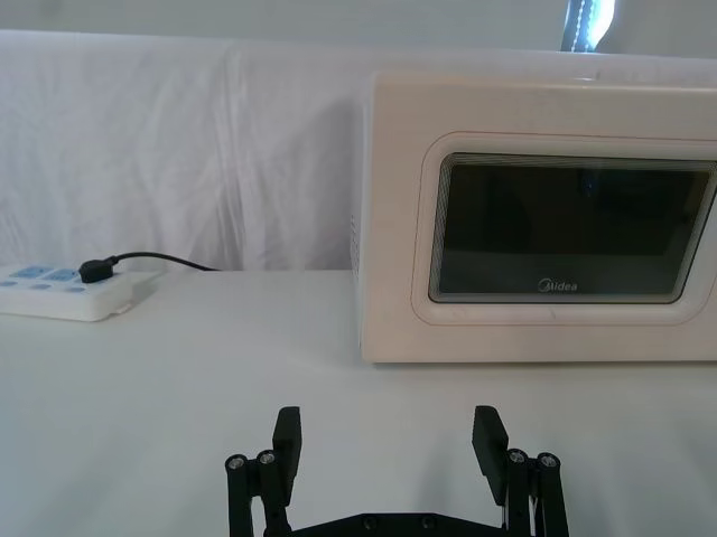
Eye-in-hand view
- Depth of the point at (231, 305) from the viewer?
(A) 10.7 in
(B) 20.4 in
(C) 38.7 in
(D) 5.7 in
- (B) 20.4 in
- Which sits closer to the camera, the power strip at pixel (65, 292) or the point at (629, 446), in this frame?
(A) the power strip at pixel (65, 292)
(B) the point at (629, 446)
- (B) the point at (629, 446)
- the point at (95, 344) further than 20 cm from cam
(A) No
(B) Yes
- (B) Yes
